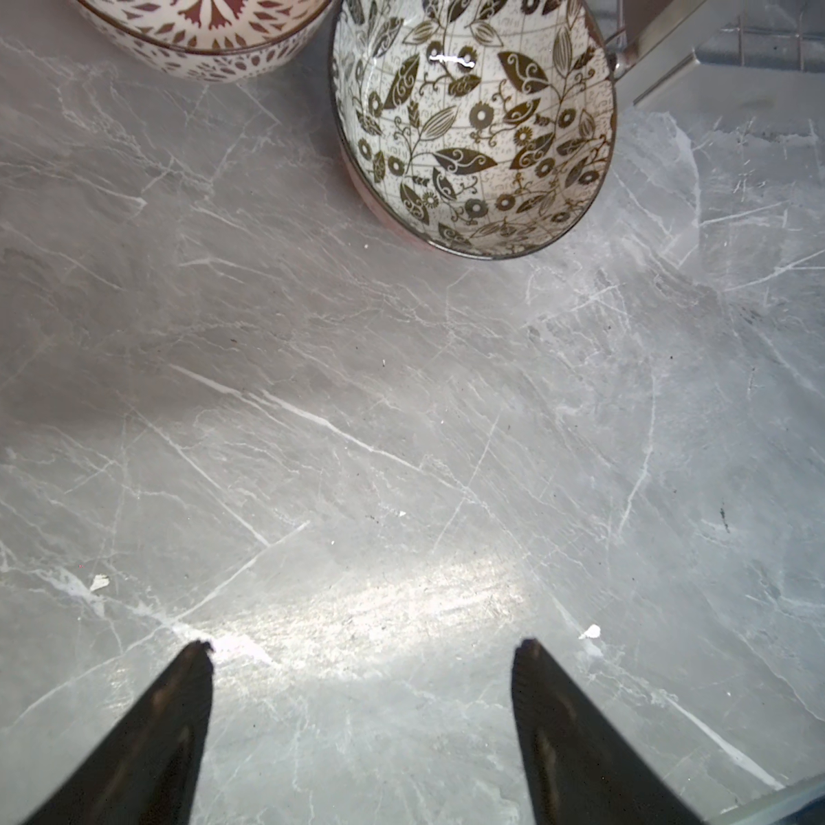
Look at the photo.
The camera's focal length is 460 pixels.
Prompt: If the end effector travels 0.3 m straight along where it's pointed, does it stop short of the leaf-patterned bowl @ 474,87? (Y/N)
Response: N

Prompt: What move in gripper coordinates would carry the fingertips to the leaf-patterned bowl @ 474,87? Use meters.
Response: 0.051 m to the right, then 0.114 m up, then 0.193 m forward

